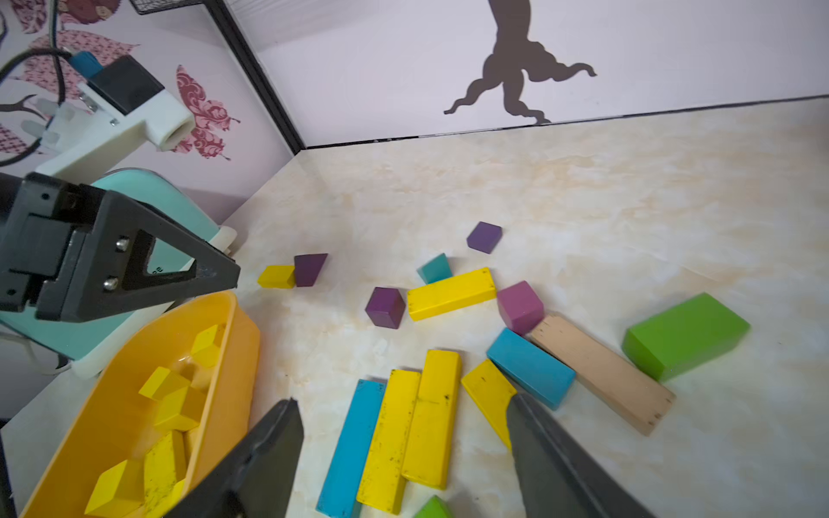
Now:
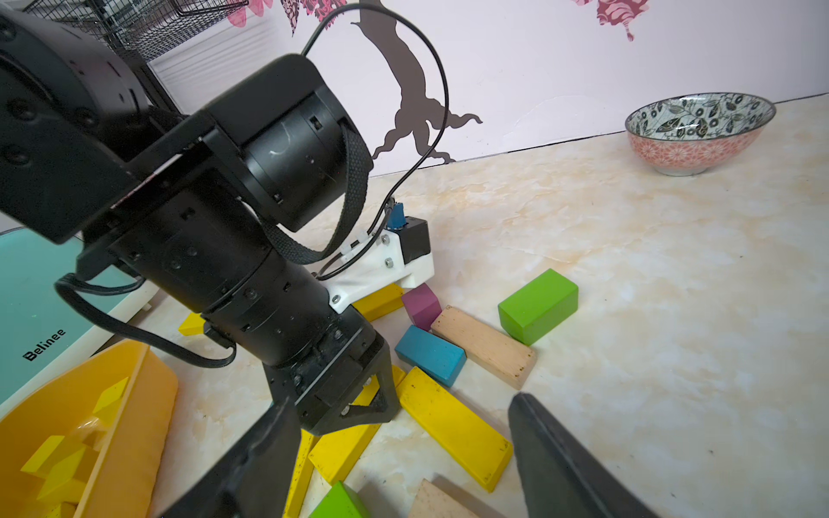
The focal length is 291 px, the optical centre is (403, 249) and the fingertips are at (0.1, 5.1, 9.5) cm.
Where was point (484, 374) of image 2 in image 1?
[599, 406]
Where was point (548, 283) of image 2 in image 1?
[706, 314]
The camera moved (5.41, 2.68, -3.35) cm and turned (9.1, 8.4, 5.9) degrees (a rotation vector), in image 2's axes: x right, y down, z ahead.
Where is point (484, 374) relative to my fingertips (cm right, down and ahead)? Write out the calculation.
Match in image 1: (599, 406)
Lens distortion: small
Corrected for the turn = (599, 406) rotated by (-9.1, -8.4, -5.9) degrees = (574, 434)
Parallax in x = 574 − 484 = 90 px
Pixels from centre = 574 − 403 = 171 px
Depth = (focal length × move right − pixels from centre × move ahead) / parallax = (291 × 5.41 − 171 × (-3.35)) / 90 = (1574.31 − (-572.85)) / 90 = 2147.16 / 90 = 23.9 cm
Right of the camera ≈ 6.6 cm
Down from the camera ≈ 9.6 cm
Offset = (right, down, depth) − fingertips = (6.6, 9.6, 23.9) − (0.1, 5.1, 9.5) = (6.5, 4.5, 14.4) cm
If I closed now, would that point be between the fingertips? no
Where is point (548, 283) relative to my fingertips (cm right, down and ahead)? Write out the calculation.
Match in image 1: (706, 314)
Lens distortion: small
Corrected for the turn = (706, 314) rotated by (-9.1, -8.4, -5.9) degrees = (644, 326)
Parallax in x = 644 − 548 = 96 px
Pixels from centre = 644 − 403 = 241 px
Depth = (focal length × move right − pixels from centre × move ahead) / parallax = (291 × 5.41 − 241 × (-3.35)) / 96 = (1574.31 − (-807.35)) / 96 = 2381.66 / 96 = 24.8 cm
Right of the camera = (x − centre x) × depth / focal length = (548 − 403) × 24.8 / 291 = 12.4 cm
Down from the camera = (y − centre y) × depth / focal length = (283 − 249) × 24.8 / 291 = 2.9 cm
Offset = (right, down, depth) − fingertips = (12.4, 2.9, 24.8) − (0.1, 5.1, 9.5) = (12.3, -2.2, 15.3) cm
If I closed now, would that point be between the fingertips? no
